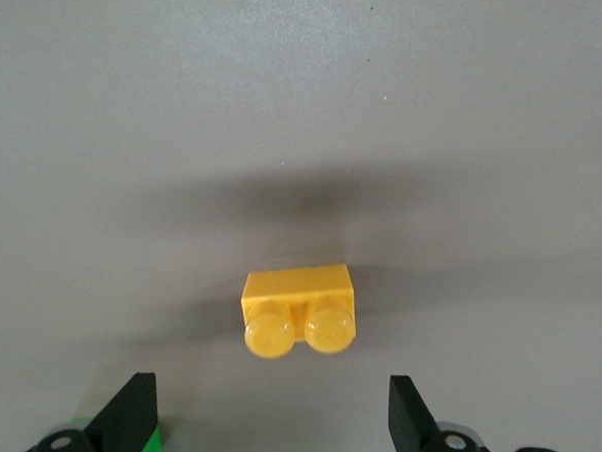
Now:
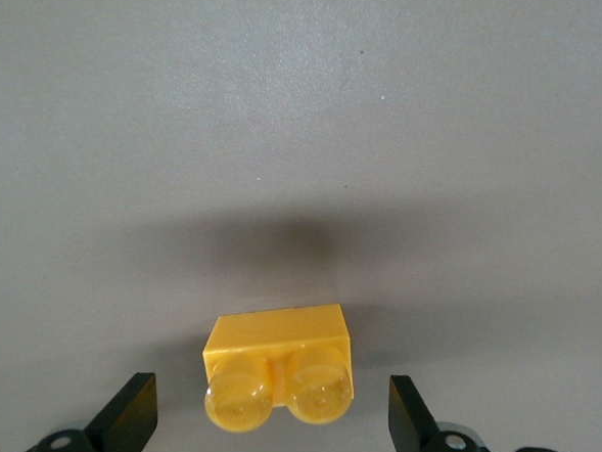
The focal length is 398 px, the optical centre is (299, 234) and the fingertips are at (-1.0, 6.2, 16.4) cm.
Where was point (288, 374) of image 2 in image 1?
[307, 317]
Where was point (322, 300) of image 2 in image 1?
[332, 261]
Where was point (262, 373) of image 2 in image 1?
[286, 316]
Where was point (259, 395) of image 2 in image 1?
[284, 331]
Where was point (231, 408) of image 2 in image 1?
[264, 340]
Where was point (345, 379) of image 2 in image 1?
[350, 321]
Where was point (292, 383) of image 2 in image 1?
[310, 323]
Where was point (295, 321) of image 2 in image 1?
[311, 277]
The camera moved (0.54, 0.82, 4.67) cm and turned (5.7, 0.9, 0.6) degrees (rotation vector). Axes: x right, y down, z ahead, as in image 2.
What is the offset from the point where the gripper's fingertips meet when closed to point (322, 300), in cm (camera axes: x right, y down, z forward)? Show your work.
Match in image 1: (332, 261)
Lens distortion: small
With the camera's turn undone = (332, 261) rotated by (-5.7, -0.9, -0.6) degrees = (327, 301)
Parallax in x = 327 - 322 = 5 px, too small to triangulate
Estimated depth ~ 20.1 cm
Right of the camera = (x - centre x) * depth / focal length = (322 - 299) * 20.1 / 398 = 1.2 cm
Down from the camera = (y - centre y) * depth / focal length = (300 - 234) * 20.1 / 398 = 3.3 cm
Offset = (right, down, depth) - fingertips = (1.2, 3.3, 20.1) - (-1.0, 6.2, 16.4) = (2.2, -2.9, 3.7) cm
Is that point where the fingertips would close? no
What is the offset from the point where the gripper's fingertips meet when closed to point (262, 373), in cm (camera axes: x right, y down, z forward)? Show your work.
Match in image 1: (286, 316)
Lens distortion: small
With the camera's turn undone = (286, 316) rotated by (-5.7, -0.9, -0.6) degrees = (280, 359)
Parallax in x = 280 - 262 = 18 px
Pixels from centre = 280 - 299 = -19 px
Depth = (focal length * move right - pixels from centre * move ahead) / parallax = (398 * 0.54 - (-19) * 4.67) / 18 = (214.92 - (-88.73)) / 18 = 303.65 / 18 = 16.9 cm
Right of the camera = (x - centre x) * depth / focal length = (262 - 299) * 16.9 / 398 = -1.6 cm
Down from the camera = (y - centre y) * depth / focal length = (373 - 234) * 16.9 / 398 = 5.9 cm
Offset = (right, down, depth) - fingertips = (-1.6, 5.9, 16.9) - (-1.0, 6.2, 16.4) = (-0.6, -0.3, 0.5) cm
Is that point where the fingertips would close? yes
